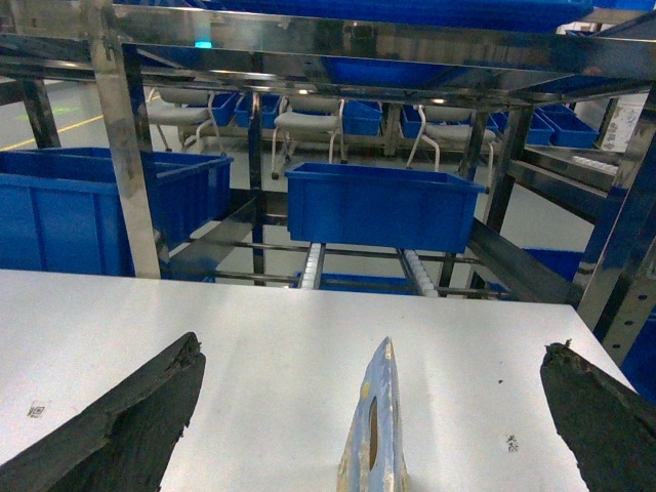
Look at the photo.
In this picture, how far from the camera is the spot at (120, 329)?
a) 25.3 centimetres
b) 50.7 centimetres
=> b
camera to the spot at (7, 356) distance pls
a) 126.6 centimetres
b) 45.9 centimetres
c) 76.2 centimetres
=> b
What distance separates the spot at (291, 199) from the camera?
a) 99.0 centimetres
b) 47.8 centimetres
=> a
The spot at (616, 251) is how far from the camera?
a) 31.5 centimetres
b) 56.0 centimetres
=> b
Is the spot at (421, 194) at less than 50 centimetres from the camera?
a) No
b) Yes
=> a
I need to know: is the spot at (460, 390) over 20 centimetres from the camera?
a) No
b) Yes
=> b
